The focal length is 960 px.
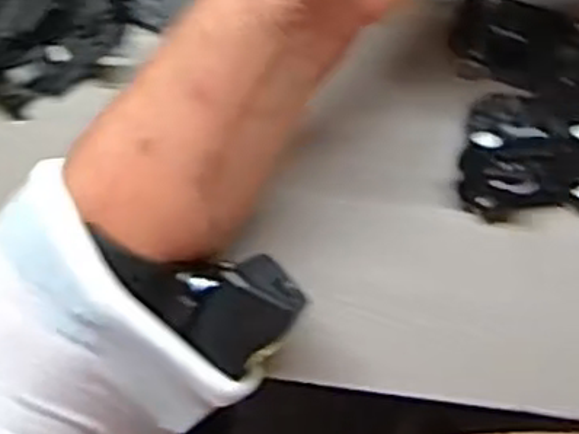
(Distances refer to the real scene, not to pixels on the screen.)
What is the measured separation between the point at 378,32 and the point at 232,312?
12.9 centimetres

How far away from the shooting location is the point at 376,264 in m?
0.395

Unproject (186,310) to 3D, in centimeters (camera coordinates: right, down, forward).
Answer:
(-3.7, 3.4, 35.8)

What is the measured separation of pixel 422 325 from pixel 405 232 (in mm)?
39

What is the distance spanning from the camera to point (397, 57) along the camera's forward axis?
1.291 ft

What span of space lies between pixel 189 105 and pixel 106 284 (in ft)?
0.218

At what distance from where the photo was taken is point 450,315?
1.285ft

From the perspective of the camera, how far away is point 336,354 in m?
0.393

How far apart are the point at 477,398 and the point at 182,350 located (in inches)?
4.87

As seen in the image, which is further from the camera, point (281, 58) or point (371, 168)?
point (371, 168)

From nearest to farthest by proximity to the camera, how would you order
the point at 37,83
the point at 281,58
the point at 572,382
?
the point at 281,58
the point at 572,382
the point at 37,83

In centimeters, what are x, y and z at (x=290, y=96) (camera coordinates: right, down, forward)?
(0.1, -4.3, 34.1)

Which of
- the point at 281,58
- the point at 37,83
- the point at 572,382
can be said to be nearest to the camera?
the point at 281,58

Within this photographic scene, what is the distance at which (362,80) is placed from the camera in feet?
1.294

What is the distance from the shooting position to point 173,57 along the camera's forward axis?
330 mm

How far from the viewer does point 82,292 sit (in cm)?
33.1

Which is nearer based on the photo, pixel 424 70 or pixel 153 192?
pixel 153 192

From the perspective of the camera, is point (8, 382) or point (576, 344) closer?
point (8, 382)

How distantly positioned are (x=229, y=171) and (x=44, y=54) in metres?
0.123

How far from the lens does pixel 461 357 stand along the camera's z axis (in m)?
0.390

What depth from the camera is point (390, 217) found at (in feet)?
1.294

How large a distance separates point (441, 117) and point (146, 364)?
0.498ft

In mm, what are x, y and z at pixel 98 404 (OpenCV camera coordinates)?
(-69, 68, 361)
